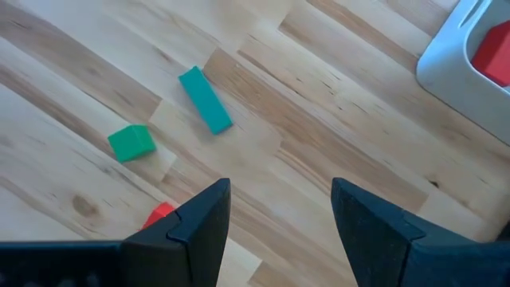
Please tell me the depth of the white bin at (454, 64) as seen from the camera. Approx. 8.6in
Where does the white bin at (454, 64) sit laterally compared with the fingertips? Right 6.1in
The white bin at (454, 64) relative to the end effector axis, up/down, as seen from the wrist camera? Up 1.7in
